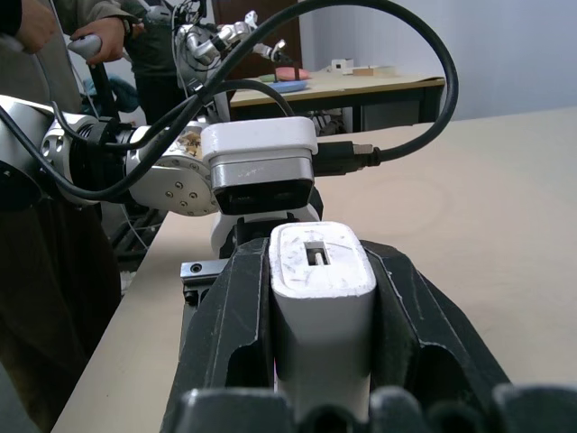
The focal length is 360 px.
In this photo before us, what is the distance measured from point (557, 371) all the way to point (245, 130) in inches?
7.65

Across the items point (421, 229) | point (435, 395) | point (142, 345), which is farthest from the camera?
point (421, 229)

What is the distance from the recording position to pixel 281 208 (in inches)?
6.97

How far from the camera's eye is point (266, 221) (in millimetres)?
194

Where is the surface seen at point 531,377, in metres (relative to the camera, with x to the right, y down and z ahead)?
(0.124, 0.081, 0.176)

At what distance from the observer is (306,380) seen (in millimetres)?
76

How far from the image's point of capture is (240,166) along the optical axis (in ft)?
0.451

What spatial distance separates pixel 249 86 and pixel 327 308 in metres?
0.162

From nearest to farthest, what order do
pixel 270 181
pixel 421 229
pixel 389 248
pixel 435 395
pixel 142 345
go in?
pixel 435 395 < pixel 389 248 < pixel 270 181 < pixel 142 345 < pixel 421 229

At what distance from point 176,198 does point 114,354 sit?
11.0 centimetres

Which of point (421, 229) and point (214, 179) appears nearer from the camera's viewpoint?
point (214, 179)

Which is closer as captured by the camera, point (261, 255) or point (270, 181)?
point (261, 255)

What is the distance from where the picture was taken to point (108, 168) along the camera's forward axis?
0.244 meters

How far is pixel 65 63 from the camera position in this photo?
0.773m

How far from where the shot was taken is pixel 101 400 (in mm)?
186

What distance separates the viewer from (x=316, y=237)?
8.5cm

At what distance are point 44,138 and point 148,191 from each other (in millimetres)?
80

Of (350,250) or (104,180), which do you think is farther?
(104,180)

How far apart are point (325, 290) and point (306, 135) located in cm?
8.2

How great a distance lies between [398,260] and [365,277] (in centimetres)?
1.0

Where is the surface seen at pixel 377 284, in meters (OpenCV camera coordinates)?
(0.019, 0.014, 0.073)

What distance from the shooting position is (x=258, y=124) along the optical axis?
138 millimetres

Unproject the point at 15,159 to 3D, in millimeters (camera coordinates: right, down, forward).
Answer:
(-181, -38, 237)
